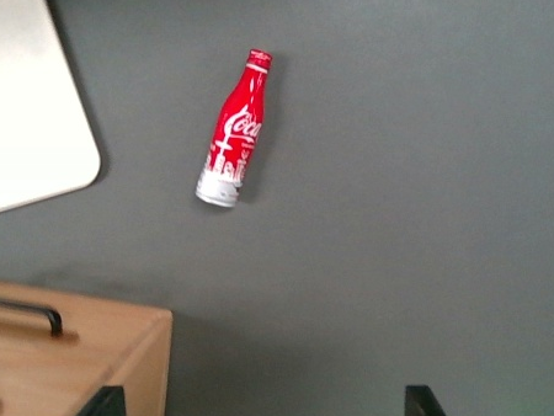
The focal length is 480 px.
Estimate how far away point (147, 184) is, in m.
0.617
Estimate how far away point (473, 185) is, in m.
0.602
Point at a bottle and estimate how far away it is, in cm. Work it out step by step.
Location: (239, 123)
Endpoints: (214, 203), (262, 51)
Size in the image = sqrt((262 - 214)**2 + (203 - 51)**2) = 159 px
Physical size ~ 18.5 cm
Depth = focal length * physical size / size in the image = 480 * 18.5 / 159 = 55.8 cm
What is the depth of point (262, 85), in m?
0.559
